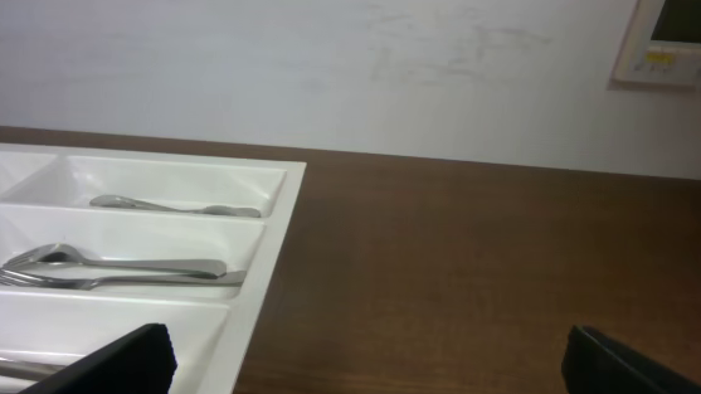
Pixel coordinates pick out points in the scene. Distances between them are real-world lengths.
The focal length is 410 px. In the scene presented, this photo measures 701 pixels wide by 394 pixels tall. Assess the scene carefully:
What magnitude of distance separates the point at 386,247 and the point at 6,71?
0.606m

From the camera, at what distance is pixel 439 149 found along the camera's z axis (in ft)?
2.005

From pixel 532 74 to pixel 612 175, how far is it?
8.12 inches

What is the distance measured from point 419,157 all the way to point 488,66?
0.161m

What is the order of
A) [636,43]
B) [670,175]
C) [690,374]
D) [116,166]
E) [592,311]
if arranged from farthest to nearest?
[670,175] → [636,43] → [116,166] → [592,311] → [690,374]

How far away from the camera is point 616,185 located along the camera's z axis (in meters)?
0.575

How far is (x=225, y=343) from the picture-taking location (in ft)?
0.801

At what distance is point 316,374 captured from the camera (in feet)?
0.932

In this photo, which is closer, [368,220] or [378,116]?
[368,220]

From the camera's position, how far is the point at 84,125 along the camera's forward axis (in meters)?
0.628

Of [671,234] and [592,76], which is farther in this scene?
[592,76]

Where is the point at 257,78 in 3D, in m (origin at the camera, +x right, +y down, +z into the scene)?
(-0.131, -0.167, 0.579)

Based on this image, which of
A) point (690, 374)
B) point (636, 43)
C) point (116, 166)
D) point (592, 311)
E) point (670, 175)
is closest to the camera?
point (690, 374)

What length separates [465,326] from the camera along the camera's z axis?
0.328 m

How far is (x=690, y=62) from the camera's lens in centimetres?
52.6

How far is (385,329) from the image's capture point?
322 mm

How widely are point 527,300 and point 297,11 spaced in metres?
0.442

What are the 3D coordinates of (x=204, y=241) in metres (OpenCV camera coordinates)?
(-0.129, 0.039, 0.366)

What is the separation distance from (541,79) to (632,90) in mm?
129

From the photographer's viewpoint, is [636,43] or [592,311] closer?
[592,311]

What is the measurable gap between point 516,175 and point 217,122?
448mm

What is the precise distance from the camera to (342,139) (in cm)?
61.3

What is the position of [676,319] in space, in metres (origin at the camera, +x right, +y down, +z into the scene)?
(0.288, 0.108, 0.348)
